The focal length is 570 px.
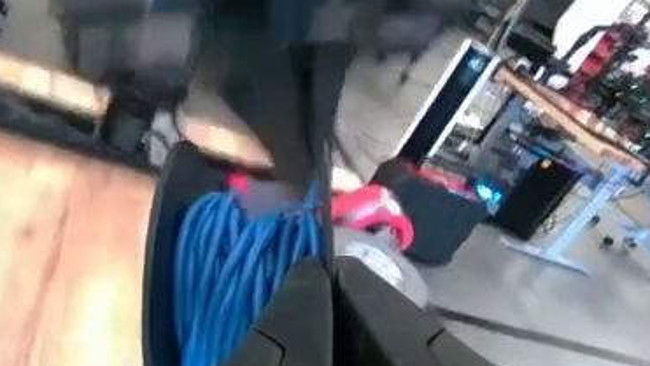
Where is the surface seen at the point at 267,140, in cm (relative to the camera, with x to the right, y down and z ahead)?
(-2.5, -1.8, 23.7)

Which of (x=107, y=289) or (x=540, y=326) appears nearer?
(x=107, y=289)

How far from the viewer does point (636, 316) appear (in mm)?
3399

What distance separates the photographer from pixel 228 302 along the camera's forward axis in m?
0.119

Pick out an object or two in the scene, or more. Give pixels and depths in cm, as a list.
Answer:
- blue coil [239,284]: 12.1 cm

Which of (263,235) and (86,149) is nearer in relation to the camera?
(263,235)

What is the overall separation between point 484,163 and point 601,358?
1.319 m

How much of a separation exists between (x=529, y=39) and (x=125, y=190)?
379.5cm

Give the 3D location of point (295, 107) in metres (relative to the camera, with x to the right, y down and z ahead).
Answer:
(-0.013, -0.032, 0.237)

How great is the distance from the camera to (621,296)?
3.545 metres

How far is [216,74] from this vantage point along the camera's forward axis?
0.230 metres

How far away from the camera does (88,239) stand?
1.702ft

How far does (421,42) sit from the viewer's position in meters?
0.277

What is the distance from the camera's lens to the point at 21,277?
17.41 inches

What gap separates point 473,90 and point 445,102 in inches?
5.06

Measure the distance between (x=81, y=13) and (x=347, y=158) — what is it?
303.0 centimetres

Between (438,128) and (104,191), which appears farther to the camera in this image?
(438,128)

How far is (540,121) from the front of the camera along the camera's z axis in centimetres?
353.8
